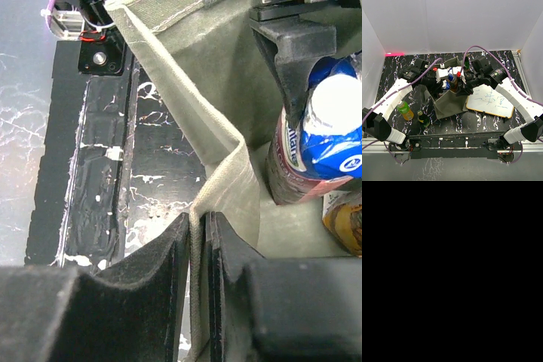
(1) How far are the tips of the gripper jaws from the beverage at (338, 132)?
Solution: 0.099 meters
